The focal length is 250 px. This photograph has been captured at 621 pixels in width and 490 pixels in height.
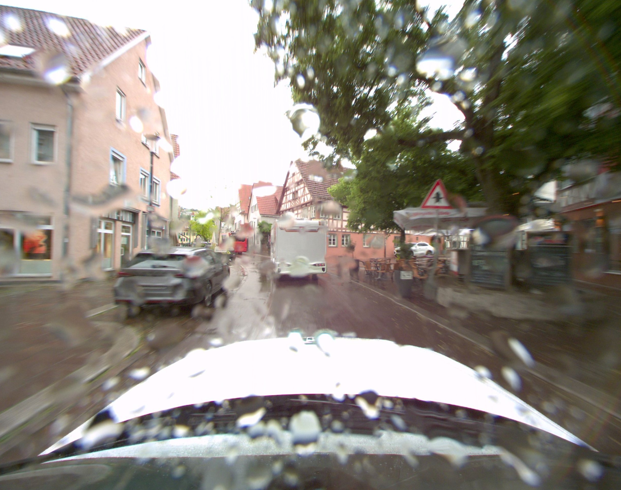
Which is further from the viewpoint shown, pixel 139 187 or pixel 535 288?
pixel 139 187

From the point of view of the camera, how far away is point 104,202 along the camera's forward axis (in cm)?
916

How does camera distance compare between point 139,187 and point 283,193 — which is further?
point 283,193

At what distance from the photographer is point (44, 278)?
7861 mm

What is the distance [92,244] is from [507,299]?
12.4 meters

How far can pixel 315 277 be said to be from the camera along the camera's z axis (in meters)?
10.5

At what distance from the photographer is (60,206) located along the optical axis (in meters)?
7.97

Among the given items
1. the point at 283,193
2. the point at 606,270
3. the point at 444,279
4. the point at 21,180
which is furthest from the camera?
the point at 283,193

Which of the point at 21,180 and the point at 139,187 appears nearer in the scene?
the point at 21,180

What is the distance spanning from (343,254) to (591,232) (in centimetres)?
1658

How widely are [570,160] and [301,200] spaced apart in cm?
2069

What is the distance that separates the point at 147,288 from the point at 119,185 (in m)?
8.30

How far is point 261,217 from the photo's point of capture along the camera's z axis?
1475 inches

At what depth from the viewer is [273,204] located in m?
39.3

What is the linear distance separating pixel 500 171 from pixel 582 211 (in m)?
7.00

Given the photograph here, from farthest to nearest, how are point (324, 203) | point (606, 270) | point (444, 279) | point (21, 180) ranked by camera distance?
point (324, 203), point (606, 270), point (21, 180), point (444, 279)

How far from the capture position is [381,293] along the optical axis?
24.4ft

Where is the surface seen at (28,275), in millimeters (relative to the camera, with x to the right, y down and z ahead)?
(-8975, 965, 7872)

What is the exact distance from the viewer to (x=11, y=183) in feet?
25.3

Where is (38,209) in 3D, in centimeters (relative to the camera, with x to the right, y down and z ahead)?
(-868, -111, 787)

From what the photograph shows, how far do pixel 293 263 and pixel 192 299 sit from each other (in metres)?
5.45

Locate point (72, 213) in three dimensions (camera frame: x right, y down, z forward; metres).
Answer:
(-7.73, -1.01, 8.02)

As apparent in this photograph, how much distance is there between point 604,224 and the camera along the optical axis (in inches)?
347
